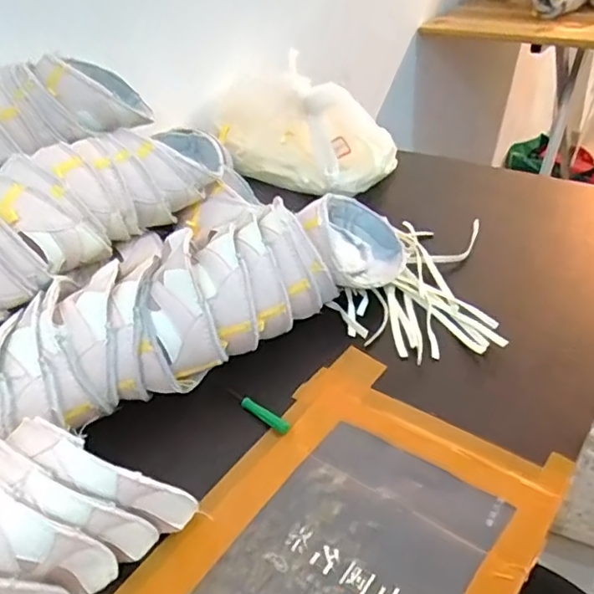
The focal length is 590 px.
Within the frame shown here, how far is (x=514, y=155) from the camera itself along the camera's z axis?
6.837 ft

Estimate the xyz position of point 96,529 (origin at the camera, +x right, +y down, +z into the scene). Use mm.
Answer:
(-119, 138, 349)

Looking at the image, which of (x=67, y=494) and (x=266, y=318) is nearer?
(x=67, y=494)

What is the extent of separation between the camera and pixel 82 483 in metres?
0.346

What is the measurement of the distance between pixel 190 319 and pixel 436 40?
3.806ft

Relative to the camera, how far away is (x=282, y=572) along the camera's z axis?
374 millimetres

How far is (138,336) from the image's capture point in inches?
17.98

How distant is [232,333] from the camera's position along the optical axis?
1.607ft

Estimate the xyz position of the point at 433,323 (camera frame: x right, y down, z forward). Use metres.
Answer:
(0.127, 0.025, 0.548)

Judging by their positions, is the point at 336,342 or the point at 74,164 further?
the point at 336,342

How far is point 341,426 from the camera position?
460mm

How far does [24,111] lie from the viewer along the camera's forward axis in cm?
53.4

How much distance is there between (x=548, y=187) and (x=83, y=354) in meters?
0.556

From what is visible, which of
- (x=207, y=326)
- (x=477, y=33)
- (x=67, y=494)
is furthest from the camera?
(x=477, y=33)

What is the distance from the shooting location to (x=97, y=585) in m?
0.374

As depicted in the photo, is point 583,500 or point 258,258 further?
point 583,500

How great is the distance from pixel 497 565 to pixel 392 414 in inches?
5.32

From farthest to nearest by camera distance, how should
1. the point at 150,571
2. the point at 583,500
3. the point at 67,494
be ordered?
the point at 583,500, the point at 150,571, the point at 67,494

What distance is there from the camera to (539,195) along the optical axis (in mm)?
685

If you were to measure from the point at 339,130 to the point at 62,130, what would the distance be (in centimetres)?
35.2

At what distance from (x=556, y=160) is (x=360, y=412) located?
1.951 metres

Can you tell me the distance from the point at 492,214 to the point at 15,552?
57.8 centimetres

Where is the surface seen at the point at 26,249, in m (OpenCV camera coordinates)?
(-0.210, -0.037, 0.457)
